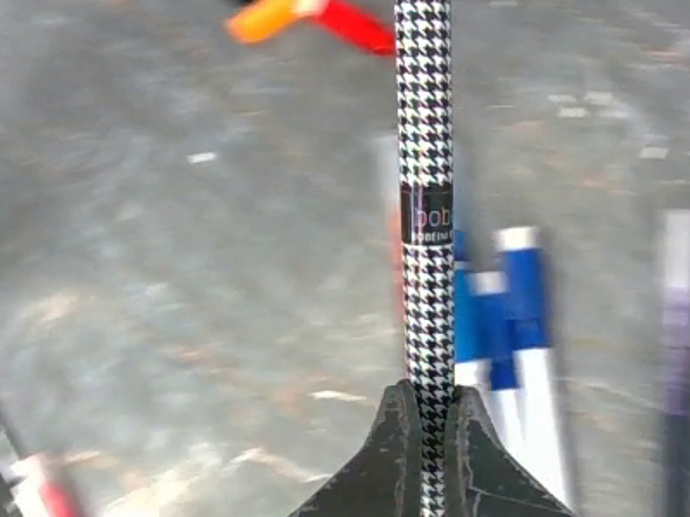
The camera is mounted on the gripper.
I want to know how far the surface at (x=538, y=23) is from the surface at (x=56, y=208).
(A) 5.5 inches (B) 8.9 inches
(B)

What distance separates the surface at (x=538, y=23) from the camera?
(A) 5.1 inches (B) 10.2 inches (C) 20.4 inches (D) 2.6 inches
(B)

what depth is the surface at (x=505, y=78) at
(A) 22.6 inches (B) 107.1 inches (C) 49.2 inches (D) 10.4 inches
(D)

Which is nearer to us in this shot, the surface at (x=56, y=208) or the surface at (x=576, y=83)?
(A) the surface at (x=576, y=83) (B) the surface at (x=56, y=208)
(A)

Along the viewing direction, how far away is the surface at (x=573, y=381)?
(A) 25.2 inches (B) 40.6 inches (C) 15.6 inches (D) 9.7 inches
(D)

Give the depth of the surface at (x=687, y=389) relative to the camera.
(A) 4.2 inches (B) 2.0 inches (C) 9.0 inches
(C)

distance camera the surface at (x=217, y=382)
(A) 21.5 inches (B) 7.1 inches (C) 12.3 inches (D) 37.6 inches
(C)

